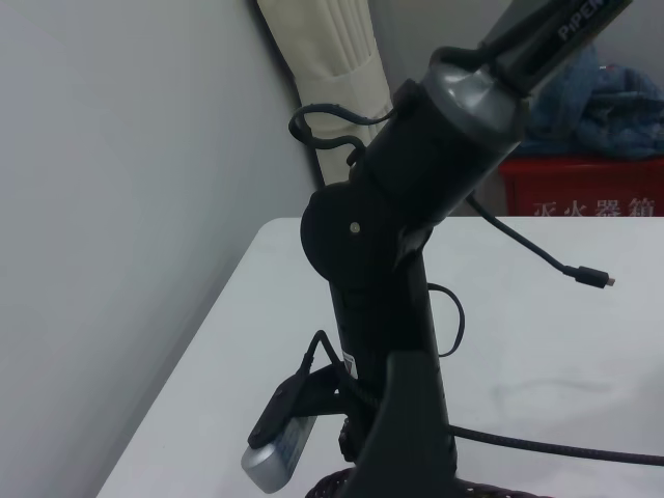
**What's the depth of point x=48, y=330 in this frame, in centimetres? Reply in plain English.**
The depth of point x=48, y=330 is 69.4 centimetres.

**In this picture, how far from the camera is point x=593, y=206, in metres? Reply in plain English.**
In camera coordinates, point x=593, y=206 has a depth of 1.487 metres.

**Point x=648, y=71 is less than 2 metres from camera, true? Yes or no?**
Yes.

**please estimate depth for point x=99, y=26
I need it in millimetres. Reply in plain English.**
Relative to the camera, point x=99, y=26 sits at a depth of 771 millimetres.

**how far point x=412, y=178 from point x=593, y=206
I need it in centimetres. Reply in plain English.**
The direct distance between point x=412, y=178 and point x=593, y=206 works out to 128.5 centimetres.

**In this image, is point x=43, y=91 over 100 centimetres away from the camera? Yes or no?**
No.

